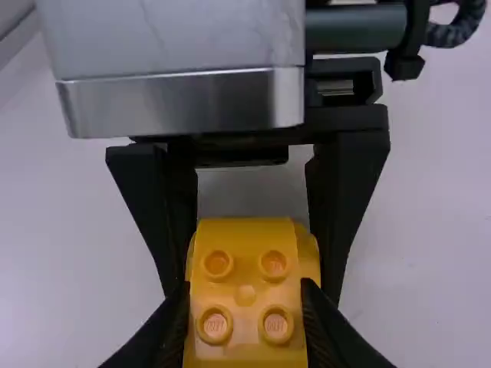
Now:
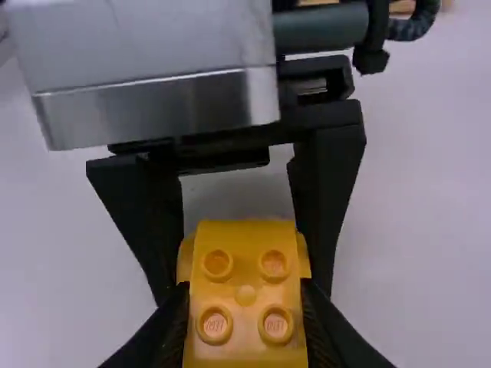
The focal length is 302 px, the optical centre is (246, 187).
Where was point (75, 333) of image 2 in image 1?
[125, 319]
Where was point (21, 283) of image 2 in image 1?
[68, 267]
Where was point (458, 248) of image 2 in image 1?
out of view
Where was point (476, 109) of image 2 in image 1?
out of view
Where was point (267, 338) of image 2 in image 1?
moved
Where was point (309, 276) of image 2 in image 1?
on the gripper
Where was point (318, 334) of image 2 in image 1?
on the gripper
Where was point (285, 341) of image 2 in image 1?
moved
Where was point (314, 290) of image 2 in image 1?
on the gripper
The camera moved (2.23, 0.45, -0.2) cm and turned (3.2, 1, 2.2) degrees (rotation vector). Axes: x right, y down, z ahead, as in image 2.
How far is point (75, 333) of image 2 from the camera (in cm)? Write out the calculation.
In image 1: (125, 319)
Lens distortion: small
Corrected for the turn = (125, 319) rotated by (-3.2, -1, -2.2) degrees = (121, 346)
Shift in x = 121 - 75 = 46 px
Pixels from centre = 121 - 246 = -125 px
Depth = (focal length · move right - pixels from centre · move ahead) / shift = (302 · 2.23 - (-125) · (-0.2)) / 46 = (673.46 - 25) / 46 = 648.46 / 46 = 14.1 cm
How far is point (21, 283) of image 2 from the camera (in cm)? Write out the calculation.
In image 1: (68, 267)
Lens distortion: small
Corrected for the turn = (68, 267) rotated by (-3.2, -1, -2.2) degrees = (61, 293)
Shift in x = 61 - 21 = 40 px
Pixels from centre = 61 - 246 = -185 px
Depth = (focal length · move right - pixels from centre · move ahead) / shift = (302 · 2.23 - (-185) · (-0.2)) / 40 = (673.46 - 37) / 40 = 636.46 / 40 = 15.9 cm
